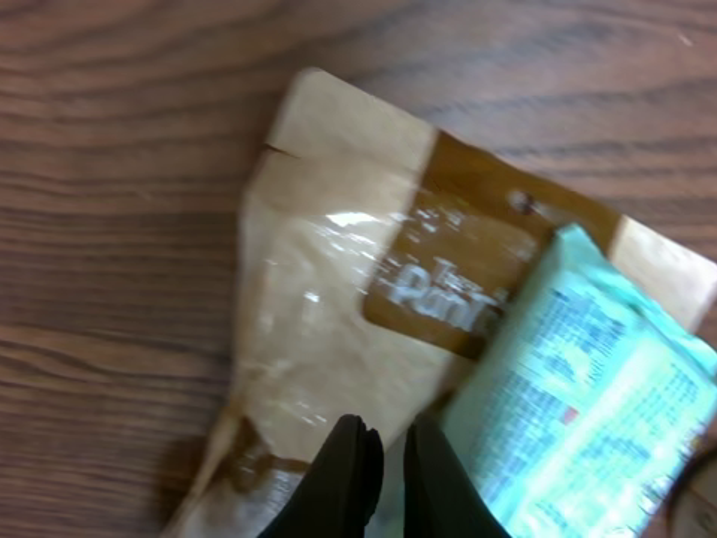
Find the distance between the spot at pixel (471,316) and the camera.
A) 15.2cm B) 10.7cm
A
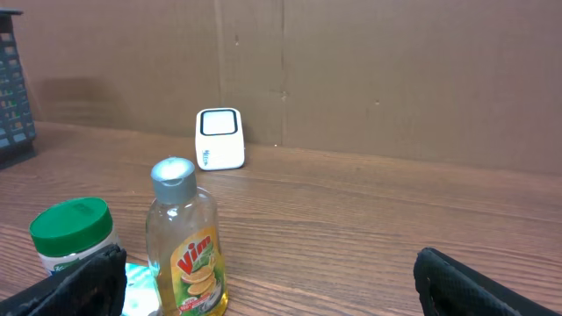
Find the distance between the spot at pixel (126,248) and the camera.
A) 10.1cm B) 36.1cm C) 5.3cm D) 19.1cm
B
